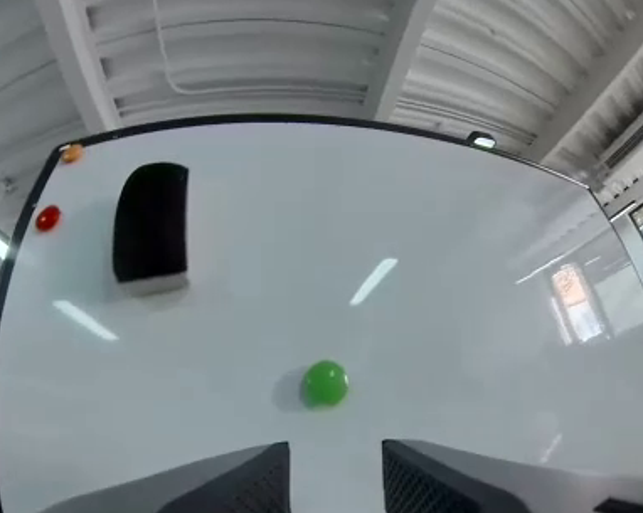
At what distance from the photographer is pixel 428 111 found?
1.74m

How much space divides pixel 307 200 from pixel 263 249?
0.08 metres

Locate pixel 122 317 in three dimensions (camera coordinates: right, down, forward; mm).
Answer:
(-161, 41, 173)

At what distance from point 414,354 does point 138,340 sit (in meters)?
0.22

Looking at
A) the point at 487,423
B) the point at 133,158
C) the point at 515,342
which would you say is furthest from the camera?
the point at 133,158

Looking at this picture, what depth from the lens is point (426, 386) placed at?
0.18 m

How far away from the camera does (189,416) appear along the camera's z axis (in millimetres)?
143

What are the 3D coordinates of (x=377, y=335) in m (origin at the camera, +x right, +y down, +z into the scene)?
(0.047, 0.065, 0.199)

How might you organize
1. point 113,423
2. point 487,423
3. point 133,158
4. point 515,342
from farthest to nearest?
point 133,158 → point 515,342 → point 487,423 → point 113,423

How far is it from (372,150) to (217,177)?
0.20m

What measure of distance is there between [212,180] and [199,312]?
14.8 centimetres

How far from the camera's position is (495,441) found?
6.18 inches

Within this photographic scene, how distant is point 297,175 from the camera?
0.29 m

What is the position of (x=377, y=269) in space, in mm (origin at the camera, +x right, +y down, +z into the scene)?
(53, 12, 236)

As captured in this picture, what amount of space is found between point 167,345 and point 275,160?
227mm

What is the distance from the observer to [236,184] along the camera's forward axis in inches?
10.54

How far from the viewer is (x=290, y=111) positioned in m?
1.61

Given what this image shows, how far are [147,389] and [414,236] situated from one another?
0.931 feet

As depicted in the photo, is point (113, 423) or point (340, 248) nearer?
point (113, 423)

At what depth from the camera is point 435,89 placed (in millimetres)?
1581

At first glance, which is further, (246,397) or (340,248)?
(340,248)

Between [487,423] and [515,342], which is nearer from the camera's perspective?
[487,423]

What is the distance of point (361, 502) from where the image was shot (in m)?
0.12
